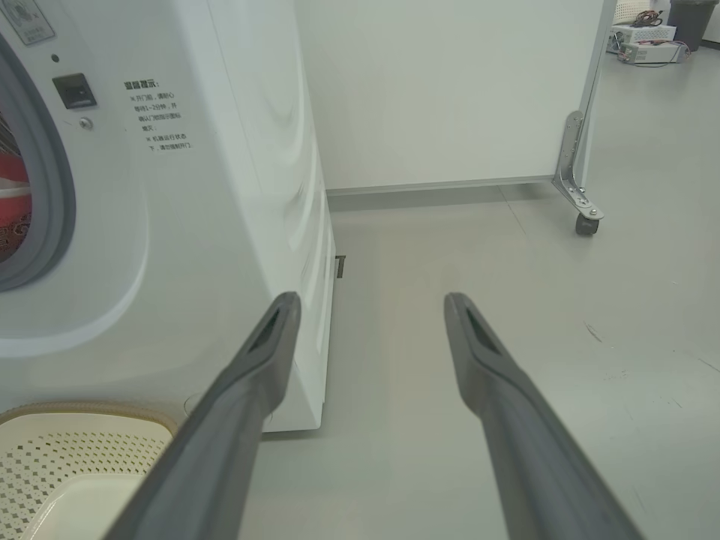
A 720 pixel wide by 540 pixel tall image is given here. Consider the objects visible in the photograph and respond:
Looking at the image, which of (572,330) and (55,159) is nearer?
(55,159)

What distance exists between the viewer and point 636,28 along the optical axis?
6.778ft

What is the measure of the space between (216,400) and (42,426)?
52.5 cm

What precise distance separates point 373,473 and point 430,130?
0.69 metres

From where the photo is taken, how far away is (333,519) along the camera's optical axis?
427mm

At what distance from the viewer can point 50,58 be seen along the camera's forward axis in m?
0.22

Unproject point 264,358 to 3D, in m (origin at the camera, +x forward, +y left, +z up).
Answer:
(0.080, 0.021, -0.019)

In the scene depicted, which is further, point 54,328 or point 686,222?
point 686,222

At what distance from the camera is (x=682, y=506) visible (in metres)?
0.40

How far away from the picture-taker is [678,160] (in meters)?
1.06

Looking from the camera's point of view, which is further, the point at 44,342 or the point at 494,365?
the point at 44,342

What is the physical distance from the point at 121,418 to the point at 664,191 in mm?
1226

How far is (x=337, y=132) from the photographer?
83.5 centimetres

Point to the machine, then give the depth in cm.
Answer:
(215, 188), 26.1 cm

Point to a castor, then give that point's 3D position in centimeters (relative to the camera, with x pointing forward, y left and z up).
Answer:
(583, 220), at (80.6, -48.7, 10.7)

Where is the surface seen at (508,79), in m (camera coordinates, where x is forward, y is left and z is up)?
(0.753, -0.303, 0.390)

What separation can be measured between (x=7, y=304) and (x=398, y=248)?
0.66 metres

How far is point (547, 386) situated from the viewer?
1.776 feet

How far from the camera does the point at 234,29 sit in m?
0.27
